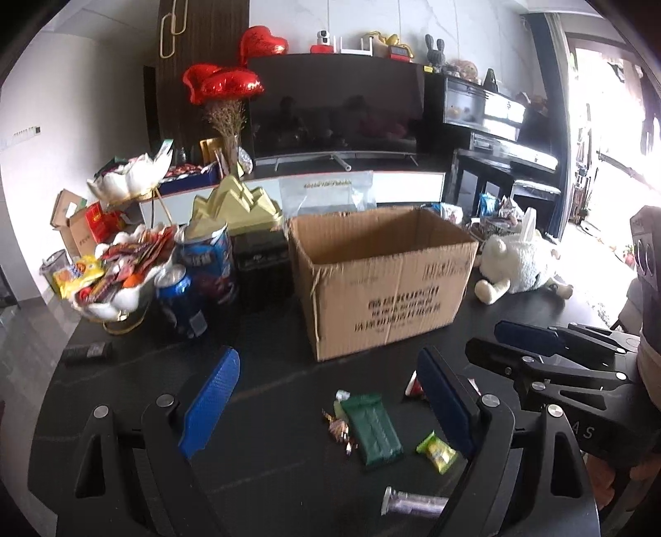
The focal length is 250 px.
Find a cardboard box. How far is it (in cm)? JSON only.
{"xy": [379, 276], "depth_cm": 27.3}
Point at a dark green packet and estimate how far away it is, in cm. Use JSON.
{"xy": [370, 426], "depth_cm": 24.9}
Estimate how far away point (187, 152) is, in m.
1.361
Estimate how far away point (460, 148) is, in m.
1.277
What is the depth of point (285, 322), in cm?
40.4
